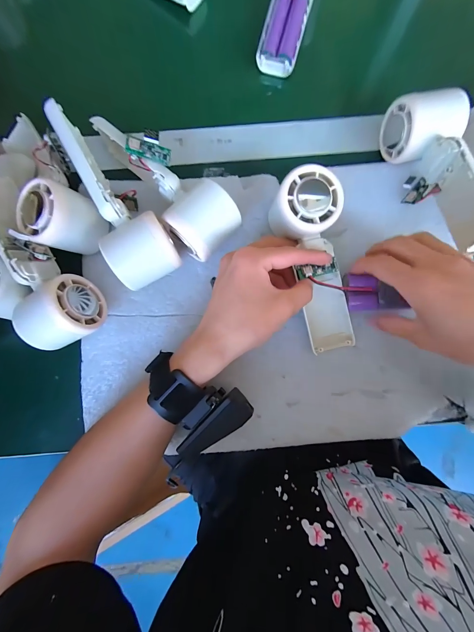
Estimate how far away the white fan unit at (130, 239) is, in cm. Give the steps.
Edges: (43, 104), (160, 278)
True span: about 19.5 cm
Span in the image = sqrt((160 - 43)^2 + (278 - 104)^2) = 210 px
Focal length: about 260 px
Depth = focal length * true span / span in the image = 260 * 19.5 / 210 = 24.1 cm
